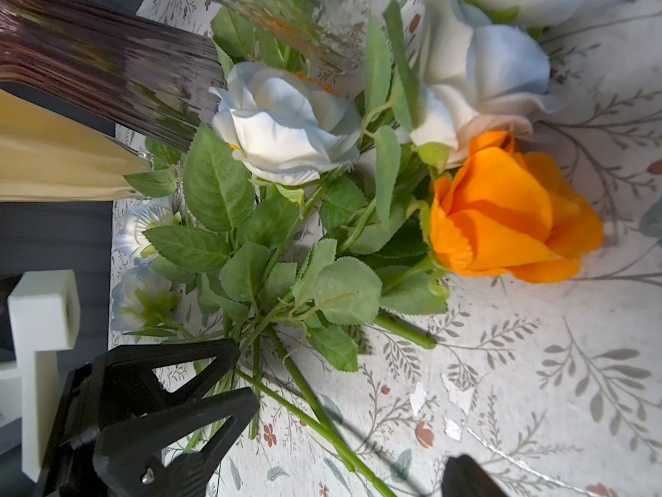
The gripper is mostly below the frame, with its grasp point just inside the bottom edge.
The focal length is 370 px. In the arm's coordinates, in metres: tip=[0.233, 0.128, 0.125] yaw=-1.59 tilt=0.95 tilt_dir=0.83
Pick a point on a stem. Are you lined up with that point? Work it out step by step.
Stem: at (387, 322)
Spot straight below the gripper: (506, 397)
Gap right in the image ≈ -0.066 m
Gap up in the image ≈ 0.031 m
Image right, in the arm's axes = (cos(yaw), sin(yaw)) = (cos(-1.59), sin(-1.59)) = (-0.019, -1.000)
Image up, in the arm's axes = (-sin(yaw), cos(yaw)) = (1.000, -0.019)
Move = gap right · image right + gap up · image up = -0.066 · (-0.019, -1.000) + 0.031 · (1.000, -0.019) = (0.032, 0.065) m
New position = tip + move = (0.233, 0.128) + (0.032, 0.065) = (0.265, 0.193) m
Distance to move = √(0.032² + 0.065²) = 0.072 m
Lined up (within 0.02 m)? 0.072 ≥ 0.02, so no
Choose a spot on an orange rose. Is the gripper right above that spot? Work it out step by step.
Orange rose: at (513, 223)
Spot straight below the gripper: (506, 397)
Gap right in the image ≈ 0.024 m
Gap up in the image ≈ 0.068 m
Image right, in the arm's axes = (cos(yaw), sin(yaw)) = (cos(-1.59), sin(-1.59)) = (-0.019, -1.000)
Image up, in the arm's axes = (-sin(yaw), cos(yaw)) = (1.000, -0.019)
Move = gap right · image right + gap up · image up = 0.024 · (-0.019, -1.000) + 0.068 · (1.000, -0.019) = (0.068, -0.025) m
New position = tip + move = (0.233, 0.128) + (0.068, -0.025) = (0.301, 0.103) m
Distance to move = √(0.068² + (-0.025)²) = 0.072 m
Lined up (within 0.02 m)? 0.072 ≥ 0.02, so no
